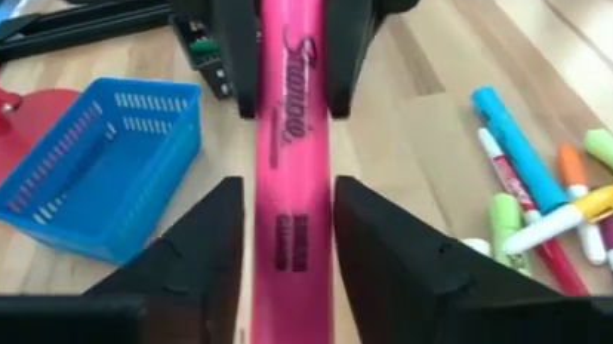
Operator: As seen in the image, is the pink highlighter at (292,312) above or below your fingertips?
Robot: The pink highlighter at (292,312) appears below the fingertips in the image.
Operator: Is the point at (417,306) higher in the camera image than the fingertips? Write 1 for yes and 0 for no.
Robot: 0.
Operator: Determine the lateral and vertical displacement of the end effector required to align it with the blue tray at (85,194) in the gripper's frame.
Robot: To line the gripper up with the blue tray at (85,194) in its own frame, it should move 14.6 cm left and 14.1 cm down.
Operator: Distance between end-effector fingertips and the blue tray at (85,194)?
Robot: The gap from the gripper tips to the blue tray at (85,194) is around 32.7 cm.
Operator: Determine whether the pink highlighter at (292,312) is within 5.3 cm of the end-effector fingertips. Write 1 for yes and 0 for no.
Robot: 1
